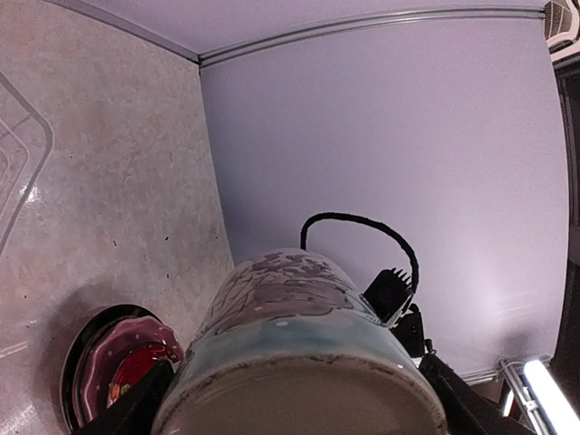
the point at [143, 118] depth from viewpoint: 0.50 m
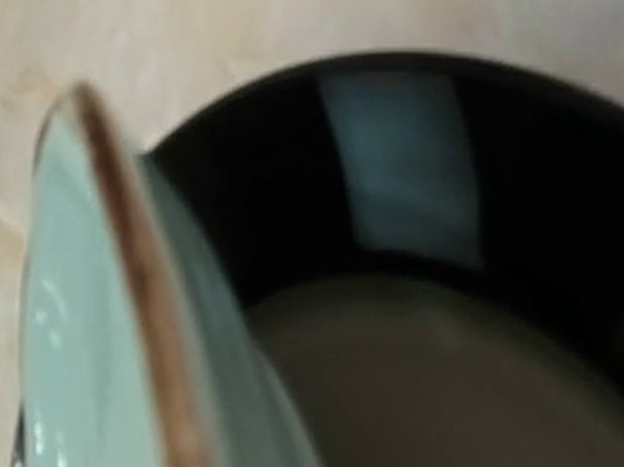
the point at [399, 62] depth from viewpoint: 0.14 m
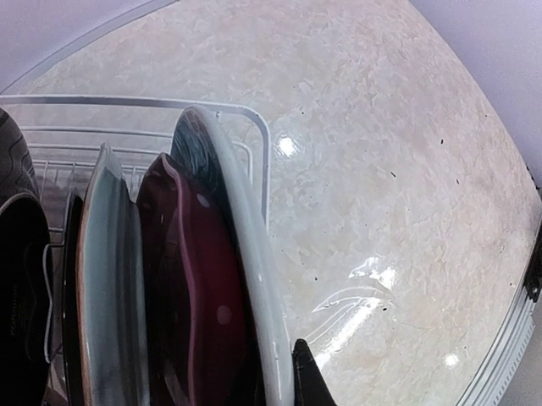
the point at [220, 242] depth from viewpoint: 0.10 m
